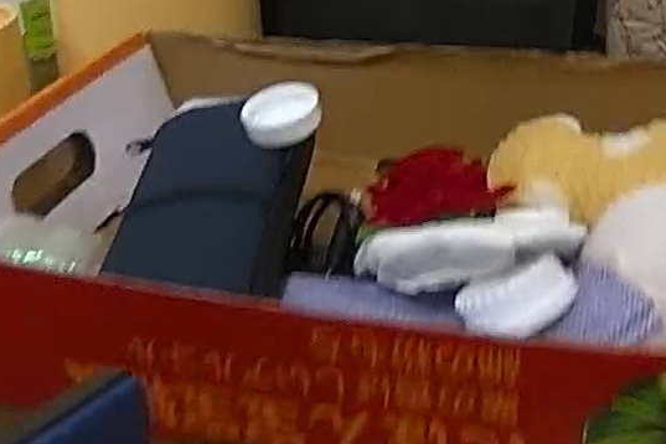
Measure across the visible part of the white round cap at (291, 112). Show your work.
True size ≈ 3.0 cm
Edges: (242, 125), (319, 106)
Size in pixels = √((319 − 242)² + (125 − 106)²) = 79 px
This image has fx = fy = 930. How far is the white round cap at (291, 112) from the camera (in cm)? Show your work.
Depth = focal length × true size / size in pixels = 930 × 3.0 / 79 = 35.3 cm
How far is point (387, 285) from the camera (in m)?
0.298
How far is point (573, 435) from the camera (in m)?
0.250
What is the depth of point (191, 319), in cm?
25.8
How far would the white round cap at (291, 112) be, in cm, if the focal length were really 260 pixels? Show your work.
Depth = focal length × true size / size in pixels = 260 × 3.0 / 79 = 9.9 cm
